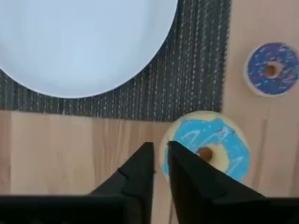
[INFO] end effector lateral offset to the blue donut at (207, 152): Right 5 centimetres.
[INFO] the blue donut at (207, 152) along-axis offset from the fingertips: 9 centimetres.
